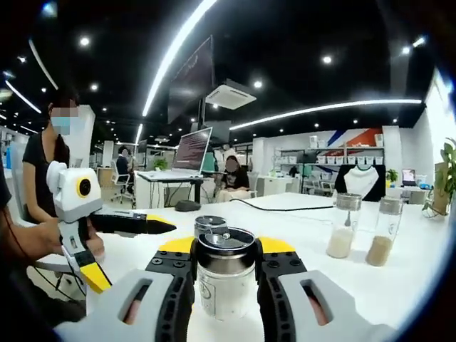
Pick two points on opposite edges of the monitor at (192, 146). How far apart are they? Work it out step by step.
Physical size ≈ 21.8 cm
Edge pixels: (186, 170), (196, 132)
Size in pixels = √((196 - 186)² + (170 - 132)²) = 39 px
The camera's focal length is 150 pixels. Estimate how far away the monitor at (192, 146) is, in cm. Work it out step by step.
Depth = focal length × physical size / size in pixels = 150 × 21.8 / 39 = 83.8 cm
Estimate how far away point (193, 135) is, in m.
0.835
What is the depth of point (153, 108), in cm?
413.2
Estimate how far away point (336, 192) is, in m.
0.931
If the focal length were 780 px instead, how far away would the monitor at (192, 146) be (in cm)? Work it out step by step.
Depth = focal length × physical size / size in pixels = 780 × 21.8 / 39 = 436.0 cm
